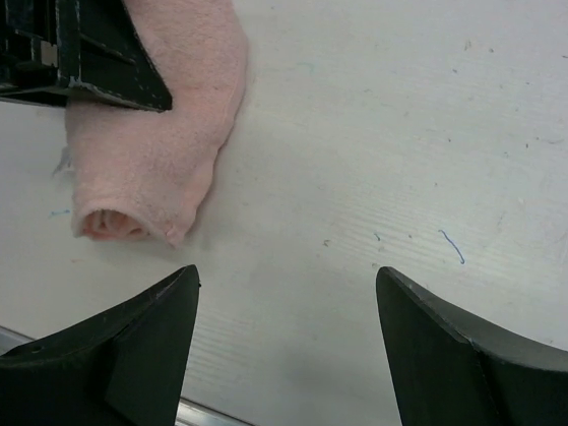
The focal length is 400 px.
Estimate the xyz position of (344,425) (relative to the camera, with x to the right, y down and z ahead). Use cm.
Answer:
(3.5, 12.1, 22.0)

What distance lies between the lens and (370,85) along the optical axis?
0.27 m

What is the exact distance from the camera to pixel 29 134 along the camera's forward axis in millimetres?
293

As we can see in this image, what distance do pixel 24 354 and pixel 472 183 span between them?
0.785ft

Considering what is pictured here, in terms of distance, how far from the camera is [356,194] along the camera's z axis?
25.0 centimetres

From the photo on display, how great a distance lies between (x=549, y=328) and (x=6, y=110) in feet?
1.28

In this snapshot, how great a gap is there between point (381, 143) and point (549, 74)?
0.374 feet

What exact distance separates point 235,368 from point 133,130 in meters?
0.15

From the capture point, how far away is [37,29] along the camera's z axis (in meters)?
0.17

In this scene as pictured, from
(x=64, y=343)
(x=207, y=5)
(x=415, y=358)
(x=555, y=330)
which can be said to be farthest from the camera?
(x=207, y=5)

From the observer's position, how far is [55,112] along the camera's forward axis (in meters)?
0.29

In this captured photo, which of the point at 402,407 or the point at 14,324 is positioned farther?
the point at 14,324

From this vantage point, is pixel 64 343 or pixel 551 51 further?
pixel 551 51

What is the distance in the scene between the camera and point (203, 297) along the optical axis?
9.78 inches

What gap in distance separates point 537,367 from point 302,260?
192mm

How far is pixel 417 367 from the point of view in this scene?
0.332 ft

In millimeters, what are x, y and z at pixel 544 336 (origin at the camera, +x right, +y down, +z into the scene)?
(146, 69, 217)

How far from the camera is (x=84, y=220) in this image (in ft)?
0.67

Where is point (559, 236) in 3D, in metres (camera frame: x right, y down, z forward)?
(0.161, 0.014, 0.228)

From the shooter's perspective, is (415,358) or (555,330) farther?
(555,330)

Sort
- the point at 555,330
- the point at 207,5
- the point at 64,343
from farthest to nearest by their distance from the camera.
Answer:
the point at 207,5 > the point at 555,330 > the point at 64,343

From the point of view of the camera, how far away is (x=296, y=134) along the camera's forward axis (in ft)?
0.87

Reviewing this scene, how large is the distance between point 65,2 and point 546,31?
0.28 m
